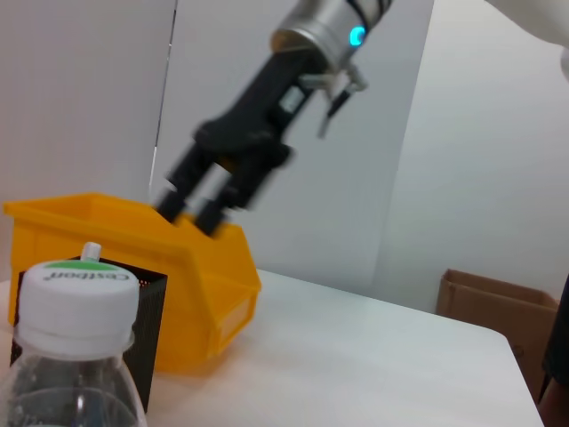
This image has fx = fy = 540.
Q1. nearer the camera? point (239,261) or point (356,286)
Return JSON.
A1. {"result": "point (239,261)"}

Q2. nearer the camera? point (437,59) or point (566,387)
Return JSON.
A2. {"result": "point (566,387)"}

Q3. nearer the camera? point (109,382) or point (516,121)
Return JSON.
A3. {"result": "point (109,382)"}

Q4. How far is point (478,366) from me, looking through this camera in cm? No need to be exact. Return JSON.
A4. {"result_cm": 66}

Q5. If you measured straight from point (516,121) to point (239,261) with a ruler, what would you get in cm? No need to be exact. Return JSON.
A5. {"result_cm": 234}

